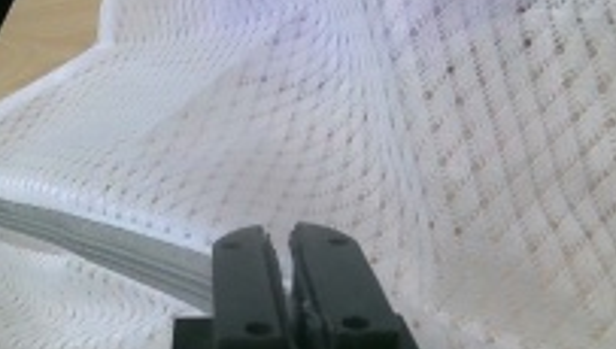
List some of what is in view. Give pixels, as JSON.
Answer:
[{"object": "band", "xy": [77, 244]}]

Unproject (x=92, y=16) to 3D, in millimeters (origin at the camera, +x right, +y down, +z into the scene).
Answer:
(-132, -96, 400)

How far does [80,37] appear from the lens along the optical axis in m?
0.400

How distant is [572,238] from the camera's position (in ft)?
0.493

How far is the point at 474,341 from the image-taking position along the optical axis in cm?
15.4

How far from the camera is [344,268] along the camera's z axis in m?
0.093

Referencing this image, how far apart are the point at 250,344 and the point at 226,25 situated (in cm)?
20.3

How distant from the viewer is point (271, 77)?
22.5 cm

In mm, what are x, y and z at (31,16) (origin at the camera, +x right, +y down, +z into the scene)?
(-208, -119, 486)

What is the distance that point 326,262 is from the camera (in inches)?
3.73

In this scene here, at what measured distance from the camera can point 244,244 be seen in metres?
0.108

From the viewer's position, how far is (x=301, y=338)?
8.7 cm
